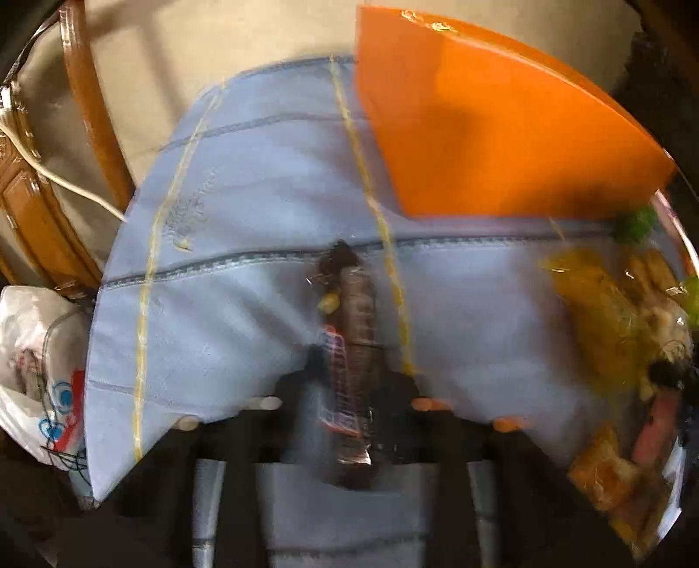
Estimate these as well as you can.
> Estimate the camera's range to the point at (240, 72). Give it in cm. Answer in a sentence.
From where the picture was taken, the point at (240, 72) is about 28.6 cm away.
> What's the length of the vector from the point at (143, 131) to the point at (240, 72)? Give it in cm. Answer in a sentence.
The Euclidean distance from the point at (143, 131) to the point at (240, 72) measures 21.9 cm.
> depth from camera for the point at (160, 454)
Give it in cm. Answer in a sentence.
The point at (160, 454) sits 5.2 cm from the camera.
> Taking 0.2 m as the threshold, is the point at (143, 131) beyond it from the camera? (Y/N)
Y
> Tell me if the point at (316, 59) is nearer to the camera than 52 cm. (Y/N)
Y
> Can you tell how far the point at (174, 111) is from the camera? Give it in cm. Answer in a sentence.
From the lens, the point at (174, 111) is about 31.3 cm away.
